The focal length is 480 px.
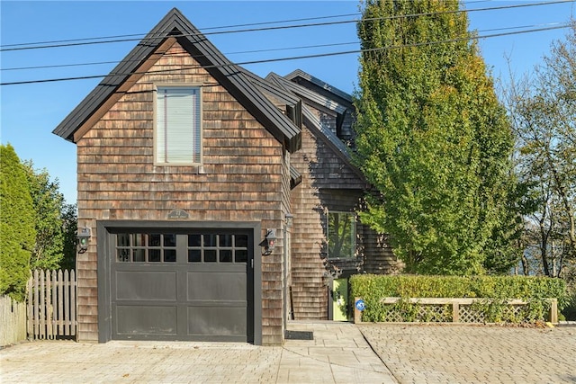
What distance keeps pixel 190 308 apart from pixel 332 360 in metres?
3.07

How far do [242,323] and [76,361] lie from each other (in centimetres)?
305

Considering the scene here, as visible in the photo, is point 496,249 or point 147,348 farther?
point 496,249

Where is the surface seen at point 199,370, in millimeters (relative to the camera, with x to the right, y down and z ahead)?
(-1406, 2840, 7543)

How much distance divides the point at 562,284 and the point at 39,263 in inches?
487

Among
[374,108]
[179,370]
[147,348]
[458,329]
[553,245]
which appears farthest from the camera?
[553,245]

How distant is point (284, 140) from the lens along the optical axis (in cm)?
961

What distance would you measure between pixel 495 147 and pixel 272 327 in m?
8.75

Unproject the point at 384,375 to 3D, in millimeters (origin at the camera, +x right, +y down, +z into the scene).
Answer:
(1503, 2851, 7387)

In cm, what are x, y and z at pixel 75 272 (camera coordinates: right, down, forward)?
(-436, 164, 974)

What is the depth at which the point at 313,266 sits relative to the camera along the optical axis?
14766mm

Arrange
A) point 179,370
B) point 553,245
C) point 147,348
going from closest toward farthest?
point 179,370, point 147,348, point 553,245

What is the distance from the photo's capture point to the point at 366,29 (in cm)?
1500

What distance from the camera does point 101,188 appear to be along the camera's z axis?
375 inches

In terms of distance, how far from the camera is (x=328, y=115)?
634 inches

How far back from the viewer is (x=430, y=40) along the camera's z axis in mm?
14008

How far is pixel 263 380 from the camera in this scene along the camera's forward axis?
704 cm

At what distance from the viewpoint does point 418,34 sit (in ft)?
46.2

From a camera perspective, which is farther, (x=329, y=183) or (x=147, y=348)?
(x=329, y=183)

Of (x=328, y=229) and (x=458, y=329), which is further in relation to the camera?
(x=328, y=229)

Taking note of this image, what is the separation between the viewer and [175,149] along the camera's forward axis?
9.59 m

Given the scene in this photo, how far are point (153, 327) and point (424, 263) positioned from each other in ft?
26.0

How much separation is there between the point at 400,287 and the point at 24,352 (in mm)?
8149
